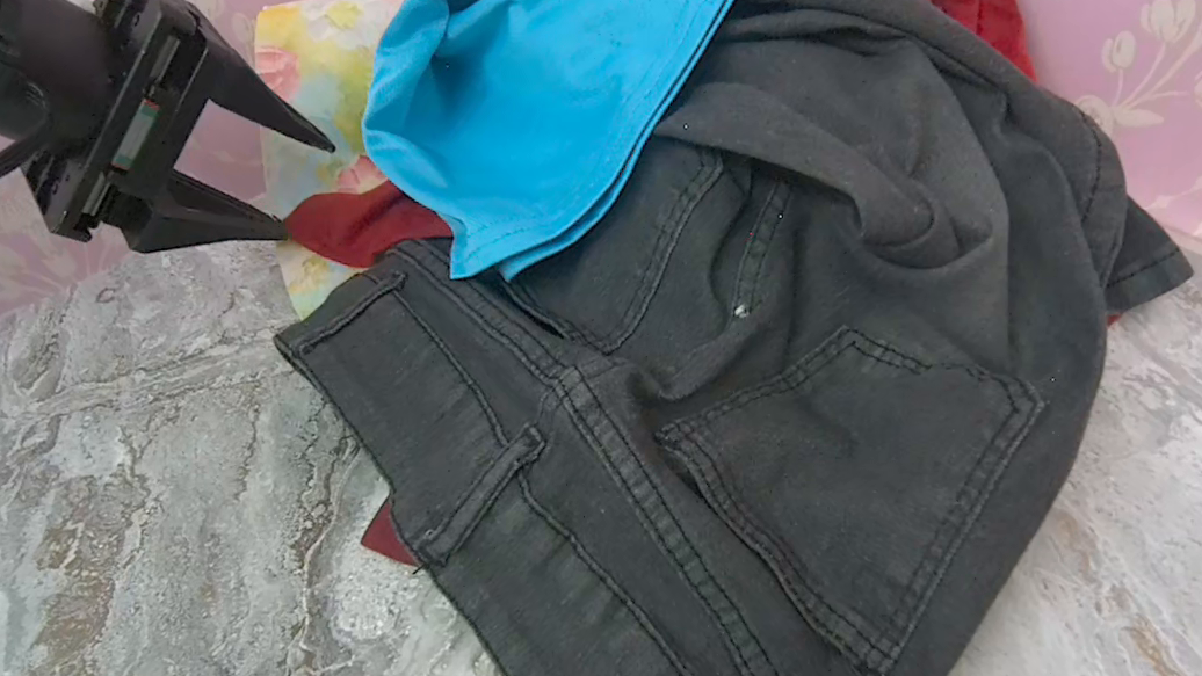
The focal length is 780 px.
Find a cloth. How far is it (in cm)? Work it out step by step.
Pixel: (726, 445)
Edges: (473, 624), (1110, 143)
Apparent size = √((1110 − 473)² + (624 − 143)²) = 798 px
Physical size ≈ 31.1 cm
Depth = focal length × physical size / apparent size = 780 × 31.1 / 798 = 30.4 cm
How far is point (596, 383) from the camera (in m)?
0.29
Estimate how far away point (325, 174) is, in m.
0.46
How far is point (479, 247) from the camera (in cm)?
35.0
